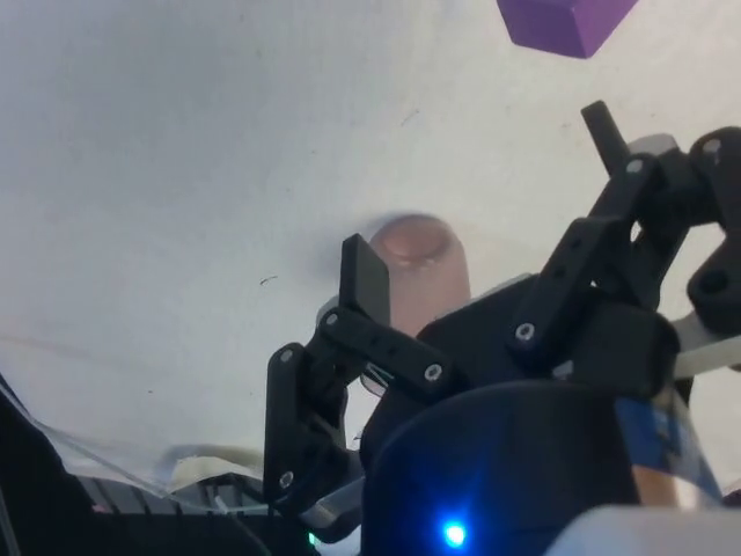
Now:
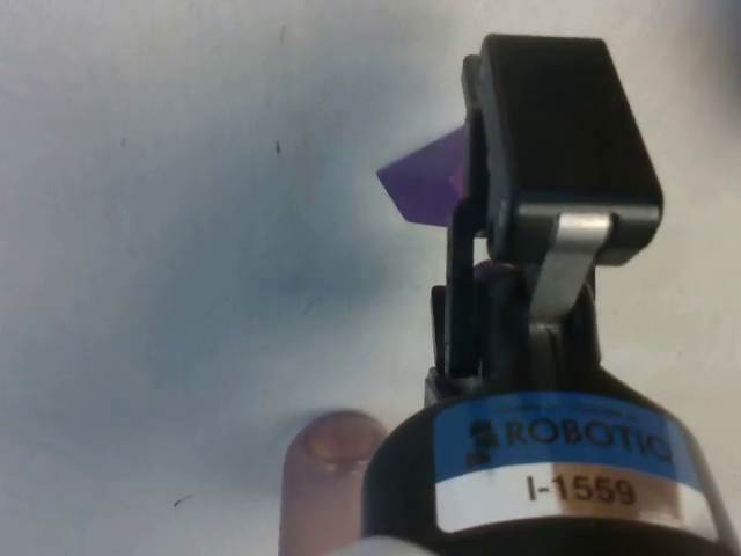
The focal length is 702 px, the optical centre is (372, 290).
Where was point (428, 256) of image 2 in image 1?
[526, 79]
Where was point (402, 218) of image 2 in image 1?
[510, 41]
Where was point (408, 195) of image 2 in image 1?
[523, 19]
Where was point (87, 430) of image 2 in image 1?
[195, 213]
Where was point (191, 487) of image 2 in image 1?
[277, 270]
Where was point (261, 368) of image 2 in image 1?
[354, 172]
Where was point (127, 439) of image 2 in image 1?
[229, 224]
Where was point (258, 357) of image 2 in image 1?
[354, 161]
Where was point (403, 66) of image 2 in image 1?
out of view
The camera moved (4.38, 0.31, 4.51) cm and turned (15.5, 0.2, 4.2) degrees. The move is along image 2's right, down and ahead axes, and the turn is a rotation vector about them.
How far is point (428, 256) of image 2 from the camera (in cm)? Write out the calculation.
Same point in image 1: (526, 79)
Lens distortion: small
Without the rotation = (526, 79) rotated by (-15.5, -0.2, -4.2) degrees = (508, 265)
Shift in x = 508 - 428 = 80 px
Pixels from centre = 508 - 372 = 136 px
Depth = (focal length * move right - pixels from centre * move ahead) / shift = (702 * 4.38 - 136 * 4.51) / 80 = (3074.76 - 613.36) / 80 = 2461.4 / 80 = 30.8 cm
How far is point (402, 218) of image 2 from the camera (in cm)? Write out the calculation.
Same point in image 1: (510, 41)
Lens distortion: small
Without the rotation = (510, 41) rotated by (-15.5, -0.2, -4.2) degrees = (489, 232)
Shift in x = 489 - 402 = 87 px
Pixels from centre = 489 - 372 = 117 px
Depth = (focal length * move right - pixels from centre * move ahead) / shift = (702 * 4.38 - 117 * 4.51) / 87 = (3074.76 - 527.67) / 87 = 2547.09 / 87 = 29.3 cm
